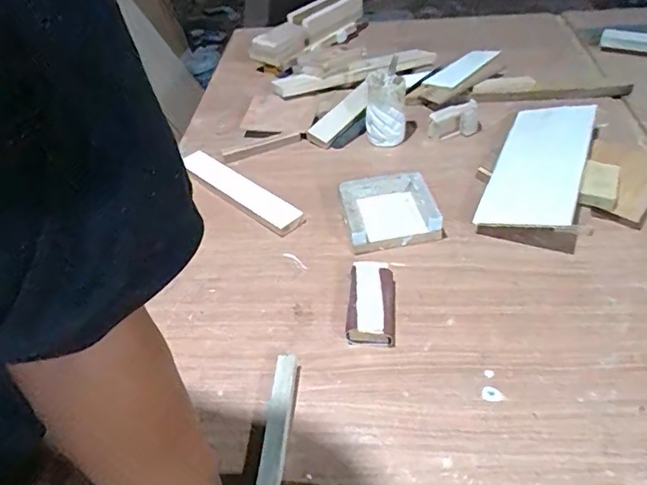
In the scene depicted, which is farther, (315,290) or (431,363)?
(315,290)

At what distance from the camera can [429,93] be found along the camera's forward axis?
3.231ft

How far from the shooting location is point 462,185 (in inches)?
30.08

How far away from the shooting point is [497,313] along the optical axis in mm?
586

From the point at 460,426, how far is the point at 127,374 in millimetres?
342

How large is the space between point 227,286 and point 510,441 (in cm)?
38.2

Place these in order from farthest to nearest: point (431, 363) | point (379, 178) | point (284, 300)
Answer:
point (379, 178) → point (284, 300) → point (431, 363)

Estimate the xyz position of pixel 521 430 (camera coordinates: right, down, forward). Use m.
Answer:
(0.193, 0.183, 0.481)

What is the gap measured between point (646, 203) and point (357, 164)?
16.50 inches

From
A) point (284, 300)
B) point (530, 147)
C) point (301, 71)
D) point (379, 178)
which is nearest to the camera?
point (284, 300)

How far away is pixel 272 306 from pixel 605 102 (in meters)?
0.763

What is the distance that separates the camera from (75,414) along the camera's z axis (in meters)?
0.271

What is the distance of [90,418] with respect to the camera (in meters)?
0.273

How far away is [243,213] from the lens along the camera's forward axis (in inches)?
29.41

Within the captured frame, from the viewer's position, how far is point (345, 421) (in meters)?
0.507

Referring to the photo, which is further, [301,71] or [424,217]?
[301,71]

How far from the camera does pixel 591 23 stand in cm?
107.0

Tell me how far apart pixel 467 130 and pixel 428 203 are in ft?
0.780

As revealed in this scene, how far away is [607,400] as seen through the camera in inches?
19.57

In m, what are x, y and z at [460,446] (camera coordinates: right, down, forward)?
(0.132, 0.195, 0.475)

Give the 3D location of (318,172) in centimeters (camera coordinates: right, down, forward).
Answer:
(-0.7, -11.2, 80.8)

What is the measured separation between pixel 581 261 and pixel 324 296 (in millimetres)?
331

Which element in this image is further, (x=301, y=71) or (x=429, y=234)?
(x=301, y=71)
